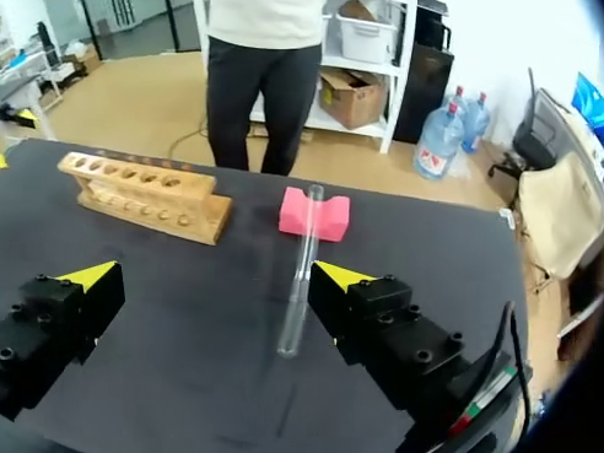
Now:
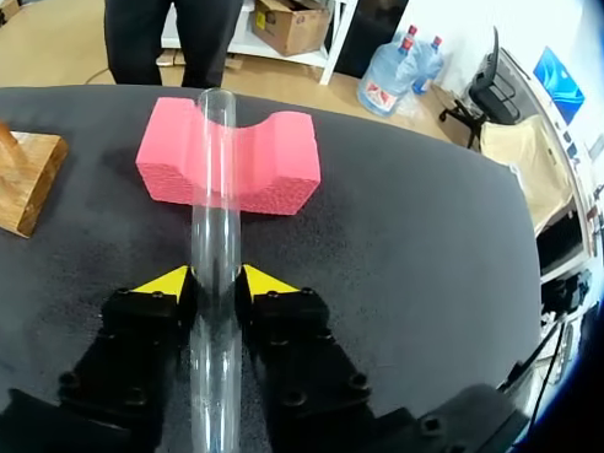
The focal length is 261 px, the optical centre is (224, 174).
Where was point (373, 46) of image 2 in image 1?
[425, 112]
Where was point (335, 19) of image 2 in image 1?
[391, 91]
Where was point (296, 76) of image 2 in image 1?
[359, 146]
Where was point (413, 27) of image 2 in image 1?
[459, 87]
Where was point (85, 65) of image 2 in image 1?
[171, 128]
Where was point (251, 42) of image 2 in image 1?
[320, 116]
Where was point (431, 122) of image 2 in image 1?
[480, 179]
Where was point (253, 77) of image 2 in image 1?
[322, 148]
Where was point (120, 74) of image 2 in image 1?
[218, 146]
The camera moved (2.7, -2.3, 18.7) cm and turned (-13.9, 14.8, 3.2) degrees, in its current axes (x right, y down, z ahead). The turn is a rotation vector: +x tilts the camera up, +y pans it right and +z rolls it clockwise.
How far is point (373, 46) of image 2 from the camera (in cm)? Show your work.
Same point in image 1: (425, 112)
Lens distortion: too large to triangulate
Depth by eye ≈ 121.4 cm
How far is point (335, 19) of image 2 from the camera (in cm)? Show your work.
Same point in image 1: (391, 91)
Lens distortion: too large to triangulate
Depth by eye ≈ 114.3 cm
